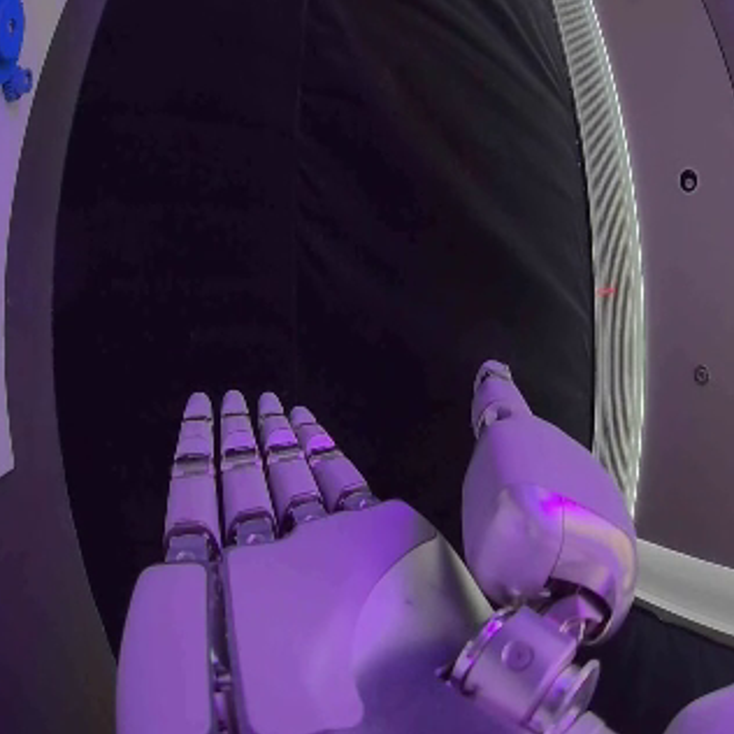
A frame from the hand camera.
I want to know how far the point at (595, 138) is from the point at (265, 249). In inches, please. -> 65.1in
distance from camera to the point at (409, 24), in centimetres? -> 70.0cm
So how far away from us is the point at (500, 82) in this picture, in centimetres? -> 90.3cm
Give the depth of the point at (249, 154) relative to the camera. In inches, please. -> 21.0in
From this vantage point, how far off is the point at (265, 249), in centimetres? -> 57.0cm
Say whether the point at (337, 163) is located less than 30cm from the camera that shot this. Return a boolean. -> false
